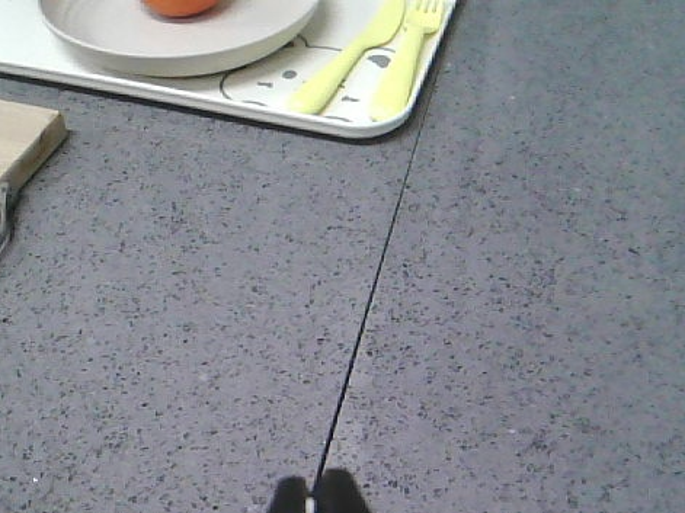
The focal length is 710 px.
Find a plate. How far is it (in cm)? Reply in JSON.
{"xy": [118, 35], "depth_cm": 50.9}
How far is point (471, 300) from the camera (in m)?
0.351
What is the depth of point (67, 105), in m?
0.460
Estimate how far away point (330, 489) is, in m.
0.106
